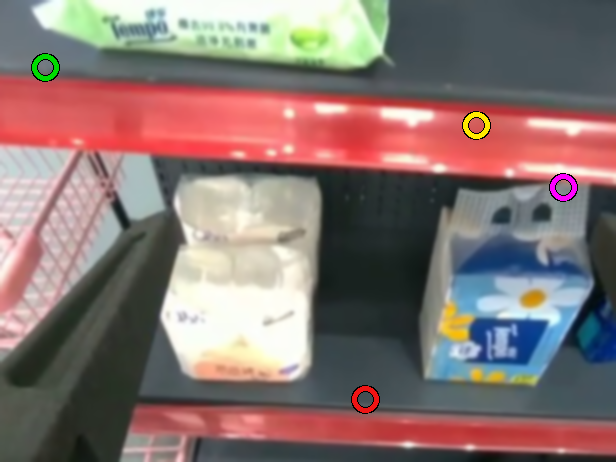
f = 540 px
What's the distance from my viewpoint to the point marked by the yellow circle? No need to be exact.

30 cm

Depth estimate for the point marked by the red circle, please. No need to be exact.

62 cm

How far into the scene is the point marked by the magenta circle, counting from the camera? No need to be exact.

49 cm

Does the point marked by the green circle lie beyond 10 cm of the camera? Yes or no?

yes

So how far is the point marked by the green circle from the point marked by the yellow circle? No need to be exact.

25 cm

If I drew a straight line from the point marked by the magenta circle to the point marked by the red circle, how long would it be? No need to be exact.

32 cm

